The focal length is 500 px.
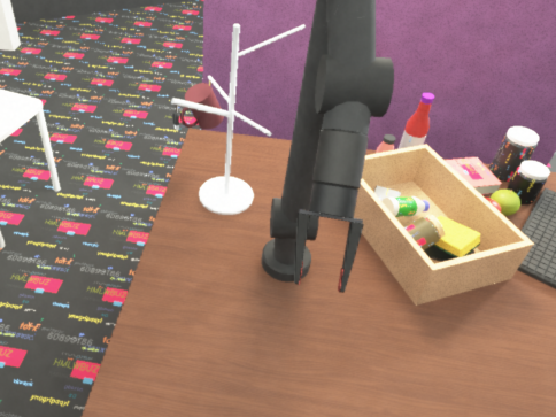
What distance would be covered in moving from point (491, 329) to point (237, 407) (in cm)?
57.2

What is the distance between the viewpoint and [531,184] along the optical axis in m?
1.405

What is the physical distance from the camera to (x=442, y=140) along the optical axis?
1.881 m

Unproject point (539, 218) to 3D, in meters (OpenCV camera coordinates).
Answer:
(0.668, 0.023, 1.399)

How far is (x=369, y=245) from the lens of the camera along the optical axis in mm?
1277

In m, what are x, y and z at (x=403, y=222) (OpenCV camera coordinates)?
(0.319, 0.033, 1.349)

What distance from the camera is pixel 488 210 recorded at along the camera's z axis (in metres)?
1.249

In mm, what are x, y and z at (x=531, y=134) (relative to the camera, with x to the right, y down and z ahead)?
(684, -205, 1462)

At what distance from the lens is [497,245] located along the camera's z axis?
1248mm

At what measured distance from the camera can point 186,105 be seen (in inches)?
42.37

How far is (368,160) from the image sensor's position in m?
1.343

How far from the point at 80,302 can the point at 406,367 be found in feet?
3.940

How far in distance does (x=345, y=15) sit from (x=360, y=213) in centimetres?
67.6

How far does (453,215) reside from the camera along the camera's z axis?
136.2 centimetres

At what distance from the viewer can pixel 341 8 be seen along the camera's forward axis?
0.682 meters
